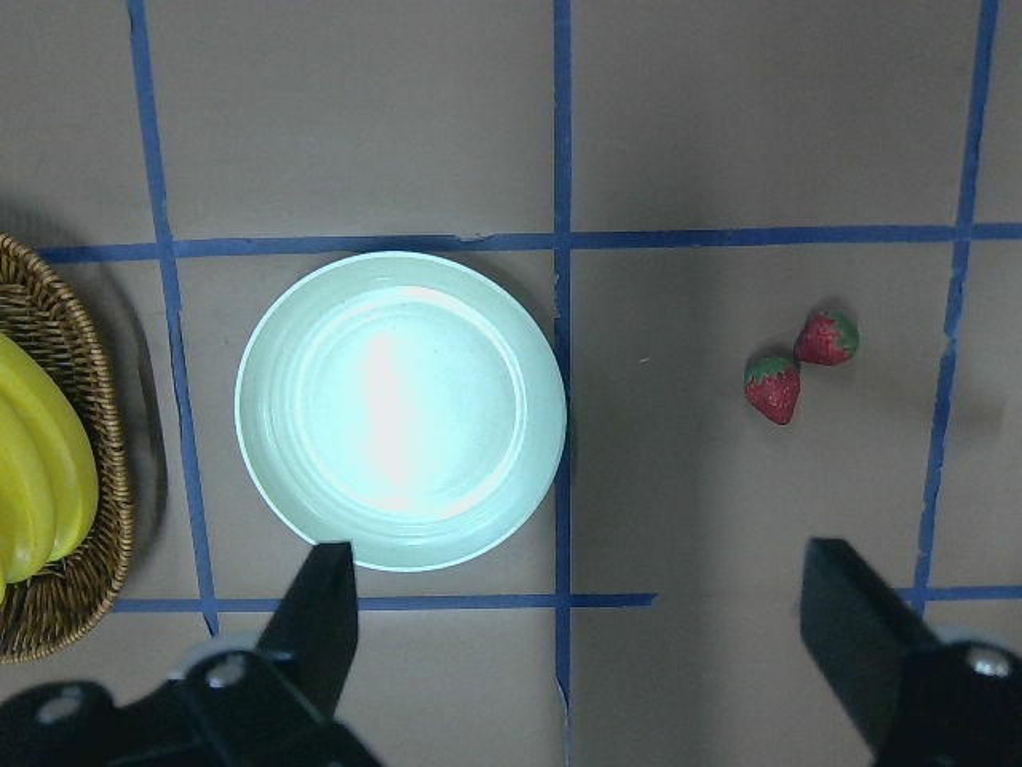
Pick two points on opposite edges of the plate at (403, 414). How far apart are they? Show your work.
True span ≈ 19.9 cm
Edges: (247, 344), (552, 476)
Apparent span = √((552 − 247)² + (476 − 344)²) = 332 px
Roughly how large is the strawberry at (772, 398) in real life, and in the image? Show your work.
True span ≈ 3.7 cm
Edges: (772, 358), (772, 421)
Apparent span = 421 − 358 = 63 px
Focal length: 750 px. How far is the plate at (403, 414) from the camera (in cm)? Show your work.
Depth = focal length × true span / apparent span = 750 × 19.9 / 332 = 45.0 cm
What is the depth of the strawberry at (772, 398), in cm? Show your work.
Depth = focal length × true span / apparent span = 750 × 3.7 / 63 = 44.0 cm
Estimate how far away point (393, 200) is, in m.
0.44
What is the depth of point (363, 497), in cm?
47.8
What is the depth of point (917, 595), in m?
0.50
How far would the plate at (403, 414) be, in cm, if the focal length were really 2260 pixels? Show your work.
Depth = focal length × true span / apparent span = 2260 × 19.9 / 332 = 135.5 cm
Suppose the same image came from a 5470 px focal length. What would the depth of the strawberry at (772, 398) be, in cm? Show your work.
Depth = focal length × true span / apparent span = 5470 × 3.7 / 63 = 321.3 cm
